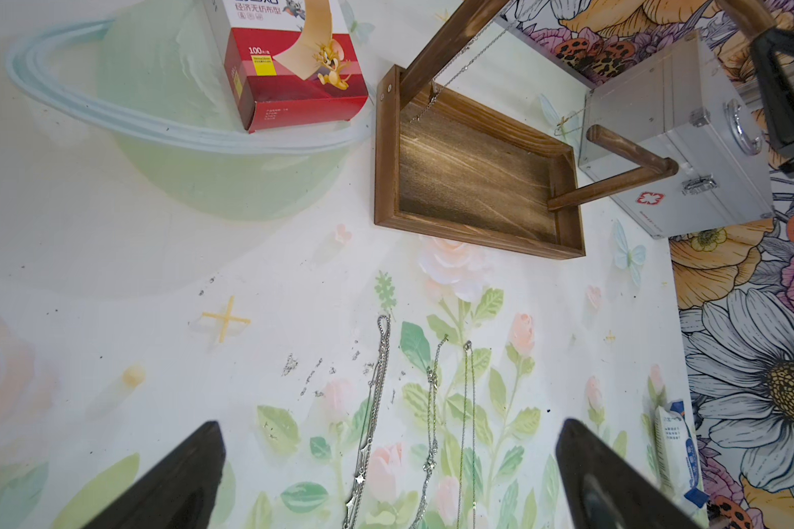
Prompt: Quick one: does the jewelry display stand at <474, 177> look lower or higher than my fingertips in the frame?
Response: Higher

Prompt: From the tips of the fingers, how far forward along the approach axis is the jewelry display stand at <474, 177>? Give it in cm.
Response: 35.2 cm

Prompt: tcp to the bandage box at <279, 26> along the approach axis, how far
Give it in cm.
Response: 26.0 cm

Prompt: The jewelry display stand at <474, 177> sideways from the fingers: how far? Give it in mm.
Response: Right: 99 mm

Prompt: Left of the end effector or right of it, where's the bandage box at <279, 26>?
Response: Left

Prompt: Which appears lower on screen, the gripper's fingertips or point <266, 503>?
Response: Point <266, 503>

